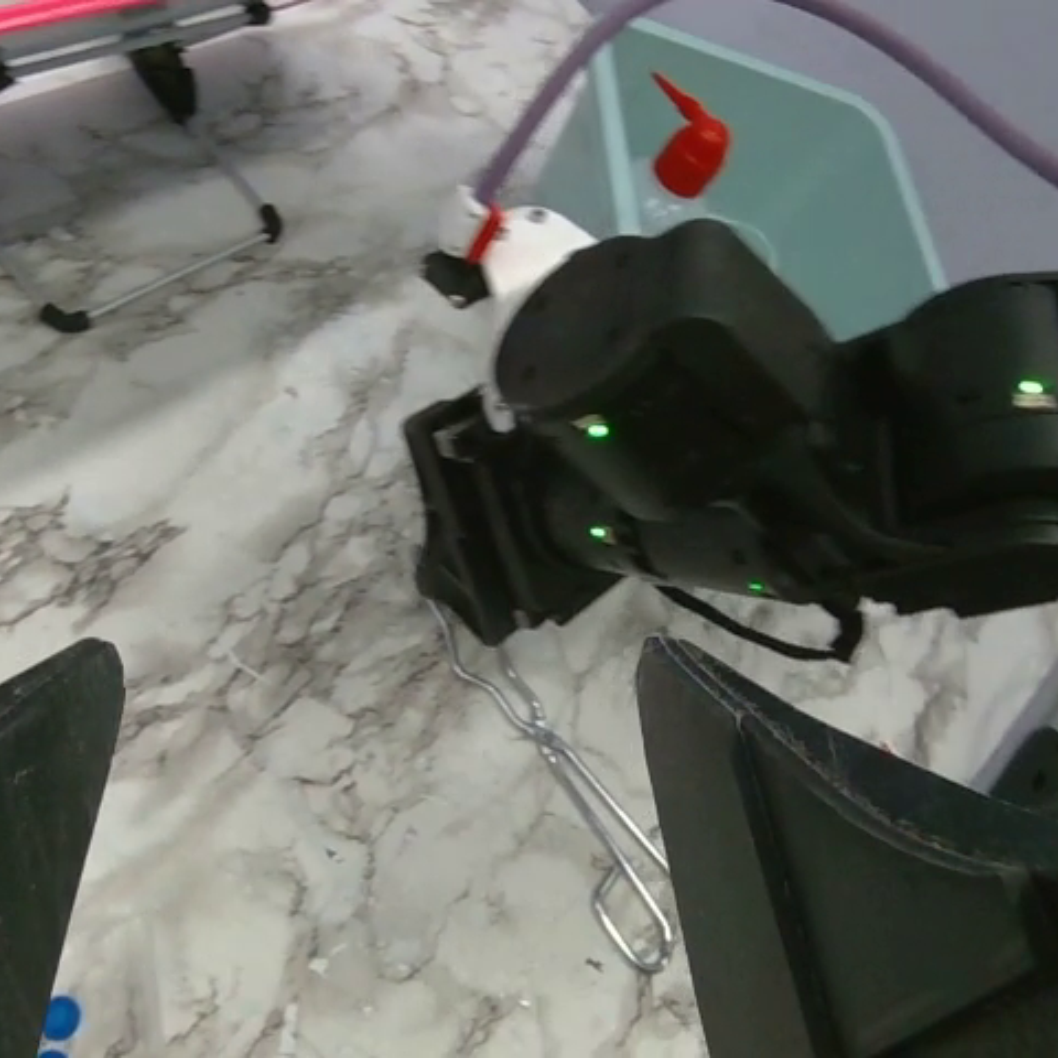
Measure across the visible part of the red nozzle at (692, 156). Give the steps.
True size: about 5.4 cm
Edges: (692, 95), (692, 197)
Size in pixels = 197 - 95 = 102 px
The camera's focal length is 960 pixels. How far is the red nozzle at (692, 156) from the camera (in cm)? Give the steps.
Depth = focal length * true size / size in pixels = 960 * 5.4 / 102 = 50.8 cm
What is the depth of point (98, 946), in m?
0.377
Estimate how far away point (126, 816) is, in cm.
40.1
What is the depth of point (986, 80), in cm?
63.9
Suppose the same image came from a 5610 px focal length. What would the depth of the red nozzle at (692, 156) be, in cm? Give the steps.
Depth = focal length * true size / size in pixels = 5610 * 5.4 / 102 = 297.0 cm
